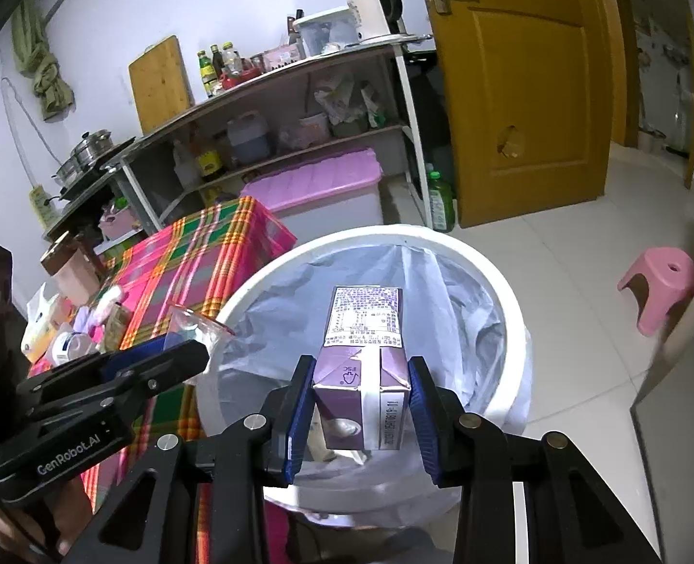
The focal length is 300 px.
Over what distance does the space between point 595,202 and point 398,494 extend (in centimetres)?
154.7

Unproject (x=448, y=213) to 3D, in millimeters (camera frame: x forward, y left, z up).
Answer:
(1046, -376, 258)

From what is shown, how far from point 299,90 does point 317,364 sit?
1317mm

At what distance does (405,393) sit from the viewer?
0.327ft

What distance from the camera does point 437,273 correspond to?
10.10 inches

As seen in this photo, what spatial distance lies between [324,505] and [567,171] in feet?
4.473

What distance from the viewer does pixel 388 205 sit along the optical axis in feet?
4.426

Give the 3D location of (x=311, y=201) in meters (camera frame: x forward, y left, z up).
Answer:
(0.896, 0.112, 0.249)

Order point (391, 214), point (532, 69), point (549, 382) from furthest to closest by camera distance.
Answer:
point (391, 214)
point (532, 69)
point (549, 382)

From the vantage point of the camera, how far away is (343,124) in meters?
1.039

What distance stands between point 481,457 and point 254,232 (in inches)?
16.58

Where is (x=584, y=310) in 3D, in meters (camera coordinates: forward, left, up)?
(0.679, -0.708, -0.079)

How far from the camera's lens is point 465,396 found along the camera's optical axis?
0.254 metres

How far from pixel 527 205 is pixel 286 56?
113.6cm

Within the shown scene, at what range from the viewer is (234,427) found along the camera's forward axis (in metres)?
0.074

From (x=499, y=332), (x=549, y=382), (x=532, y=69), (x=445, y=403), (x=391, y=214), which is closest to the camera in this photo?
(x=445, y=403)

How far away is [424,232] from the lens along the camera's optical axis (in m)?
0.261

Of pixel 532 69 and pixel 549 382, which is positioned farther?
pixel 532 69

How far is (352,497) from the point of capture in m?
0.118

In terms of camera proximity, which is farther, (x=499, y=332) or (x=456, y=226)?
(x=456, y=226)

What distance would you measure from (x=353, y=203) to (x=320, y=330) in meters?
0.665

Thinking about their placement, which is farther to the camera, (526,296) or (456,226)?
(456,226)

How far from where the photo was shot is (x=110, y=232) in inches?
37.07
